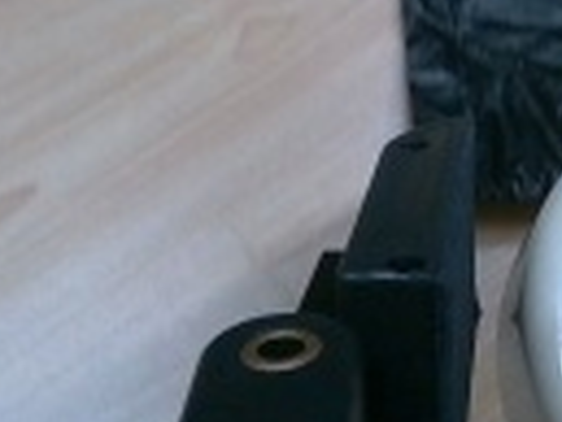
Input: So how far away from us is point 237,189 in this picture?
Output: approximately 0.260 meters
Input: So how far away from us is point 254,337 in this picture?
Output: approximately 0.077 meters
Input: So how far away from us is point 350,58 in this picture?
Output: approximately 0.273 meters
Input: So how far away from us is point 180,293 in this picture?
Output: approximately 0.249 meters
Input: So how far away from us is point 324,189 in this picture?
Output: approximately 0.257 meters
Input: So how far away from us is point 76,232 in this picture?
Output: approximately 0.259 meters
